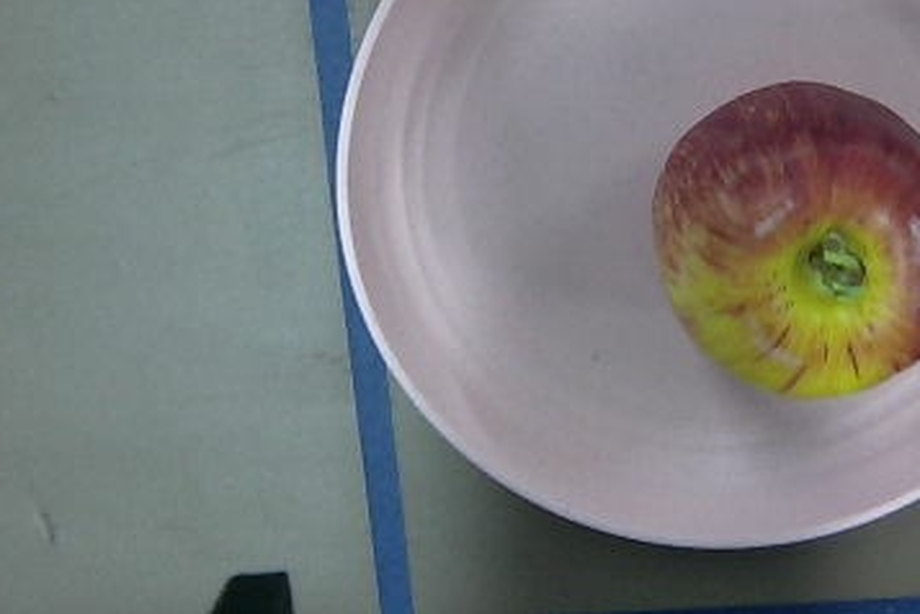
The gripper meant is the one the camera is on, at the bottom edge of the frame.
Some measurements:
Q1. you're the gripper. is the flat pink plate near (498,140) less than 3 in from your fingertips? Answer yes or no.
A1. No.

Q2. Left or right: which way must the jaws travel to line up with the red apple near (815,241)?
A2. Right.

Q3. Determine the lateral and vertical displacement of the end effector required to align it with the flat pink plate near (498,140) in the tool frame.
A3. Left by 2.8 cm, then up by 4.8 cm.

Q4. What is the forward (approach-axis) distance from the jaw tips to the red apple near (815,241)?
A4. ~9.9 cm.

